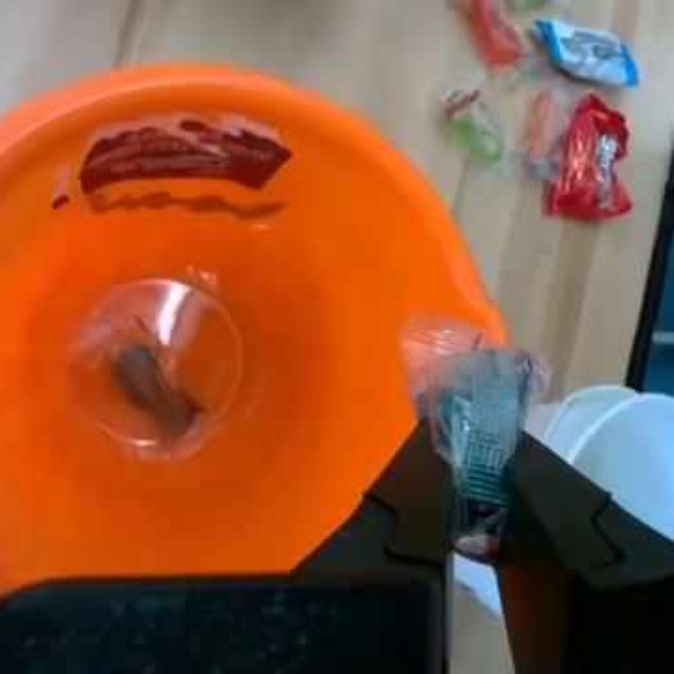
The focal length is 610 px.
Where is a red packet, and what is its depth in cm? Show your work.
Position in the image: (586, 193)
Edge pixels: (586, 220), (605, 104)
Size in pixels = sqrt((605 - 586)^2 + (220 - 104)^2) = 118 px
Real size: about 7.8 cm
Depth = focal length * real size / size in pixels = 610 * 7.8 / 118 = 40.3 cm
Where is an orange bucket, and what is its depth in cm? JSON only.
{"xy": [124, 412], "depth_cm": 26.2}
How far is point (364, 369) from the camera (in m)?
0.25
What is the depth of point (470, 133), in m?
0.36
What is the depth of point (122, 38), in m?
0.26
